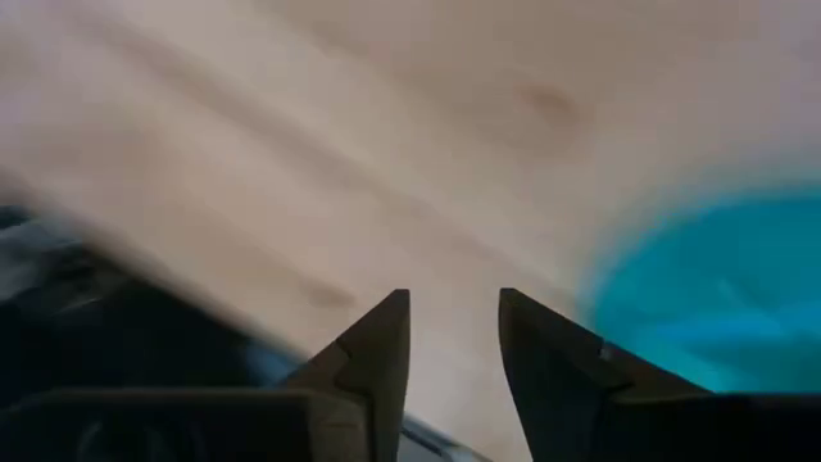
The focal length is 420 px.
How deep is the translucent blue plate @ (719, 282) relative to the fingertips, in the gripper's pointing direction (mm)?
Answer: 71
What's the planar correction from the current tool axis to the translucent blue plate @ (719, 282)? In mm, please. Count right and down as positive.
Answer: (128, 30)
